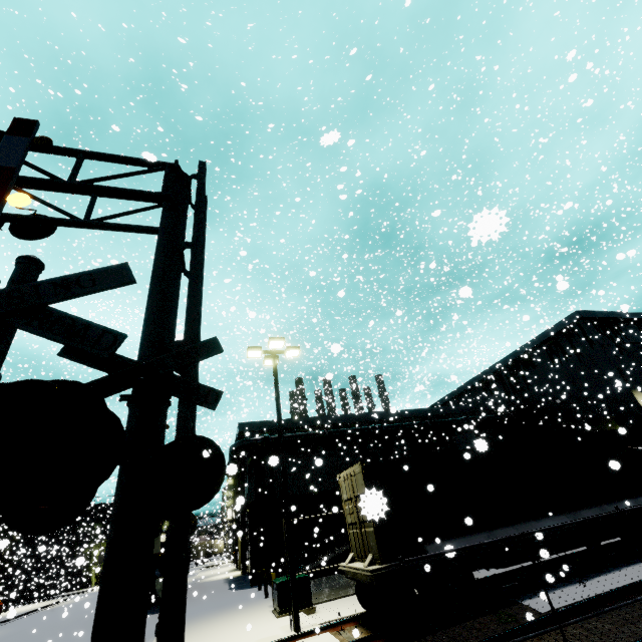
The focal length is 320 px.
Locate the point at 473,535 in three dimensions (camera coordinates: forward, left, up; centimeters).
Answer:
(972, -463, -648)

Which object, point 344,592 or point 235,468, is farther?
point 344,592

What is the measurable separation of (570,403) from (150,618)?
37.4m

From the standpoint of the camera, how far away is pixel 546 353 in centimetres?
3369

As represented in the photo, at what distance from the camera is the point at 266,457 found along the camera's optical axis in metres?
26.1

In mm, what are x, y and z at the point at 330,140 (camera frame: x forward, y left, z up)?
(2350, -70, 1318)

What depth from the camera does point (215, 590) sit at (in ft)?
73.6

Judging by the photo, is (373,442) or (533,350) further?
(533,350)

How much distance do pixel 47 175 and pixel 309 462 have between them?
85.5 feet

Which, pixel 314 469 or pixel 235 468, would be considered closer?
pixel 235 468

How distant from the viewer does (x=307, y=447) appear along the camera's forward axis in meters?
27.3

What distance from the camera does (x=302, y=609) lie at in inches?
484

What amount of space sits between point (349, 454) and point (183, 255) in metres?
26.5

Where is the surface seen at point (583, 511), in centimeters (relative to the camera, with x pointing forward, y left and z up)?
(1102, -901, -653)

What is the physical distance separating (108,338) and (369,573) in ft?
30.3

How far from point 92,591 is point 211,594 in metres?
43.3

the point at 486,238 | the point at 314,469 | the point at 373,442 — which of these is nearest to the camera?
the point at 486,238

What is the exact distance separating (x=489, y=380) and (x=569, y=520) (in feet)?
108

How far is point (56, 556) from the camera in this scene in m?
51.7

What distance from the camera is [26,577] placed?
50.0 metres

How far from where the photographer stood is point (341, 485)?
11.8m

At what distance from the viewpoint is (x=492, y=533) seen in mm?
9844

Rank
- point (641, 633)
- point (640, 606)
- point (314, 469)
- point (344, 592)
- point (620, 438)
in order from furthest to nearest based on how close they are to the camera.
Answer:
1. point (314, 469)
2. point (344, 592)
3. point (620, 438)
4. point (640, 606)
5. point (641, 633)
